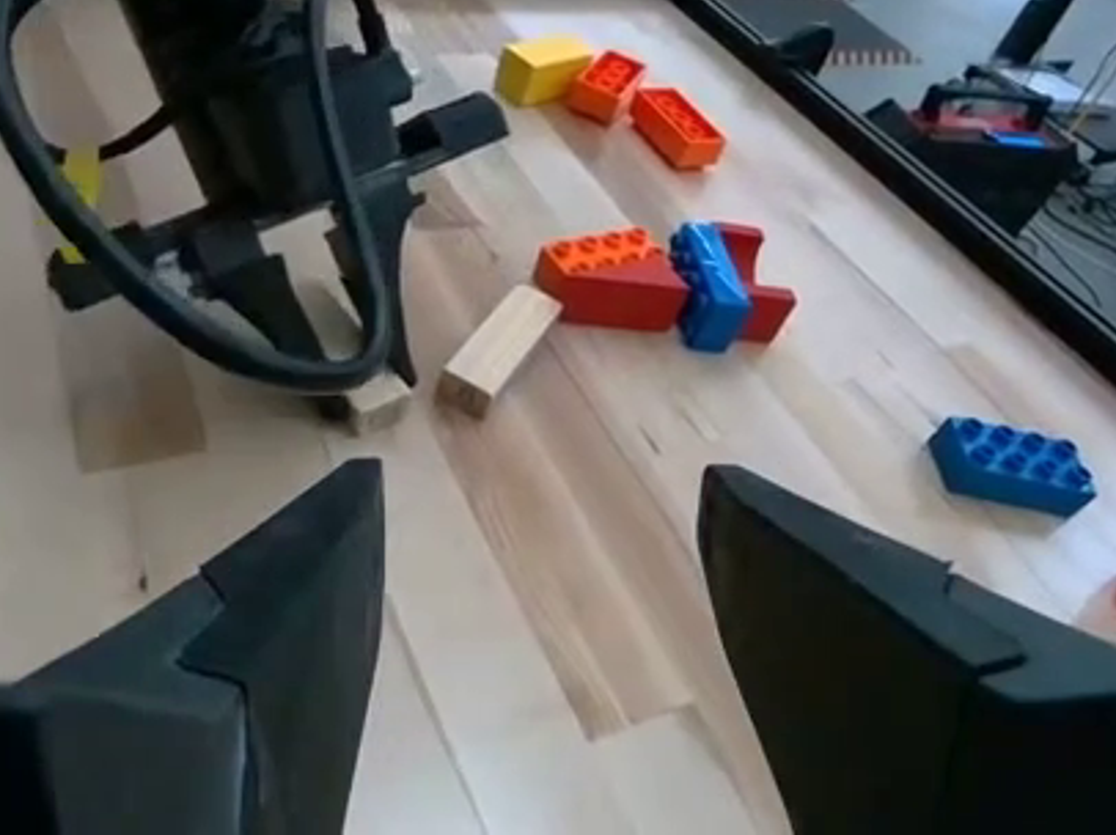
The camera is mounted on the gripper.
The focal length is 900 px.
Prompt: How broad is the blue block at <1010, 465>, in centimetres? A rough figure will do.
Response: About 4 cm, judging by the image.

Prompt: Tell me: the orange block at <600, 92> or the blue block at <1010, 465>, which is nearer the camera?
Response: The blue block is nearer.

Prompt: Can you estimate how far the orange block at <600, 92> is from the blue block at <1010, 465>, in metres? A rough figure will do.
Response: Somewhere around 0.32 m.

